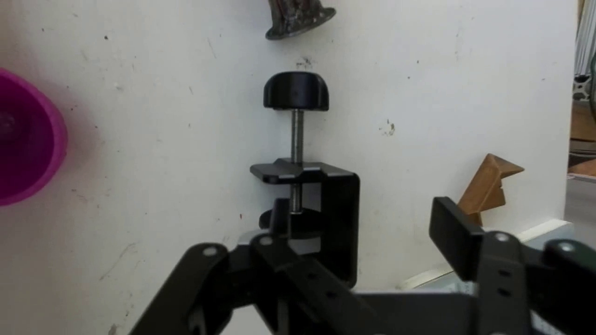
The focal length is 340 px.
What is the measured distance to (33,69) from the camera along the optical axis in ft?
0.57

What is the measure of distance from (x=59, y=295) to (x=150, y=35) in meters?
0.15

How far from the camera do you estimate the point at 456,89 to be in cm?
25.5

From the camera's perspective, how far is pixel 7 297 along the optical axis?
7.34 inches

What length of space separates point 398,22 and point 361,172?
105 millimetres

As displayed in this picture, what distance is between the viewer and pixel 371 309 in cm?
7.9

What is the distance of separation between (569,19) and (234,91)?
0.28 metres

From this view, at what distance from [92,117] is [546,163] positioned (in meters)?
0.34

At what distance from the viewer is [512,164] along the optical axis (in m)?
0.27

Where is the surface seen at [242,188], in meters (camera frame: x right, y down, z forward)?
(-0.037, 0.011, 0.217)

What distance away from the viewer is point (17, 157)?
173mm

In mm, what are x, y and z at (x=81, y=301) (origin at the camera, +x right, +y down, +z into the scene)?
(-127, 76, 198)

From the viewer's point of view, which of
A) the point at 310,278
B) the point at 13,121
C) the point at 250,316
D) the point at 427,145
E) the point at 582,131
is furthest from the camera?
the point at 582,131

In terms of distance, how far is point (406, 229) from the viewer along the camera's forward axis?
261 millimetres

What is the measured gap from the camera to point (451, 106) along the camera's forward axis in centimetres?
25.5

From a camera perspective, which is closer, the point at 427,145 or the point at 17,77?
the point at 17,77

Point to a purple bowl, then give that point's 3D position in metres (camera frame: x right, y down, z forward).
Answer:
[59,130], at (-0.107, -0.018, 0.151)

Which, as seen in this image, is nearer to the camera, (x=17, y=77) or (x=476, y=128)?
(x=17, y=77)
